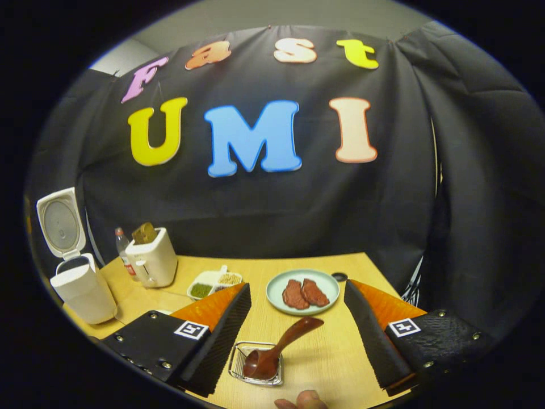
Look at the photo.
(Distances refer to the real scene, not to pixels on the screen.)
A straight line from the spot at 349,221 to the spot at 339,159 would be 0.266 metres long.
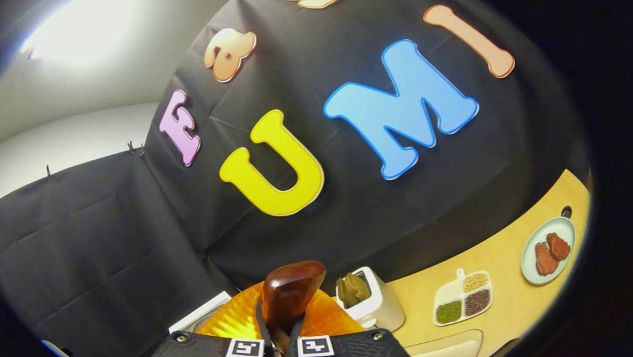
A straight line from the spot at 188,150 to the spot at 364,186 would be 0.668 metres long.
